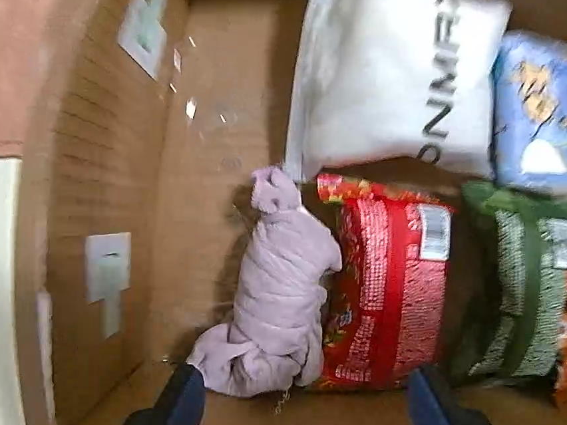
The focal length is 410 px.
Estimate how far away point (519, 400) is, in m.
0.213
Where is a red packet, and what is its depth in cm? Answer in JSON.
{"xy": [388, 291], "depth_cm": 20.0}
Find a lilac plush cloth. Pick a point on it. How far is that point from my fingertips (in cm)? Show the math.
Where the fingertips would meet: at (301, 368), depth: about 13.1 cm
Lilac plush cloth: at (275, 298), depth: about 18.8 cm
Forward = object depth - fingertip depth = 18.8 - 13.1 = 5.7 cm
Right of the fingertips: about -1.2 cm
Down from the fingertips: about -1.8 cm
Total distance = sqrt(forward^2 + right^2 + down^2) = sqrt(5.7^2 + (-1.2)^2 + (-1.8)^2) = 6.1 cm
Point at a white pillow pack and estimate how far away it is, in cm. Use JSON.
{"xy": [395, 78], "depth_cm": 16.9}
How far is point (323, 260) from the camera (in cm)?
19.8
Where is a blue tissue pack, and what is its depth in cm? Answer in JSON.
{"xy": [548, 118], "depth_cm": 20.5}
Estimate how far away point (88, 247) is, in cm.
15.4
